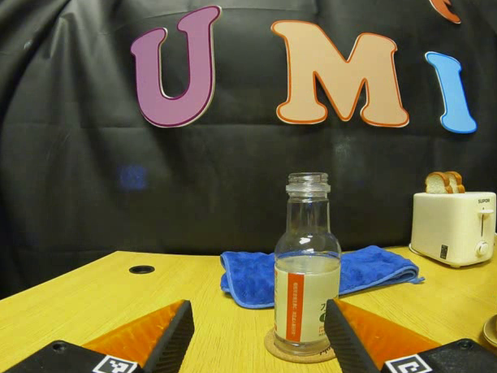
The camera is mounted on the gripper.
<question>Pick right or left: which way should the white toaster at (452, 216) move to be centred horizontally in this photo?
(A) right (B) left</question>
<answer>(B)</answer>
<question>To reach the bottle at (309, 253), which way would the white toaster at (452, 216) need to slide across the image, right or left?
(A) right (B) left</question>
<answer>(B)</answer>
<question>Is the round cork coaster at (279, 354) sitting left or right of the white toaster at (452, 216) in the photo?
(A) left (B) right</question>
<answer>(A)</answer>
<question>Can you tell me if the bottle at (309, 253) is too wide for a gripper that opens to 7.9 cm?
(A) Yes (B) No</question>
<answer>(B)</answer>
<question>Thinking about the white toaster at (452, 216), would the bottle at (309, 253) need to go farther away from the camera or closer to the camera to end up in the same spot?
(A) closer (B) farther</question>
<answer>(B)</answer>
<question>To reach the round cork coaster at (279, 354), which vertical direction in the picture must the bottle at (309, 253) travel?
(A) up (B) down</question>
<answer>(B)</answer>
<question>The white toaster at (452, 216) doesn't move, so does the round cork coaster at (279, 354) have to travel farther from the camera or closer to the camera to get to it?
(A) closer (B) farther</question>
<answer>(B)</answer>
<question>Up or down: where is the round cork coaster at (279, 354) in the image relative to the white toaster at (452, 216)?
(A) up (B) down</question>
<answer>(B)</answer>
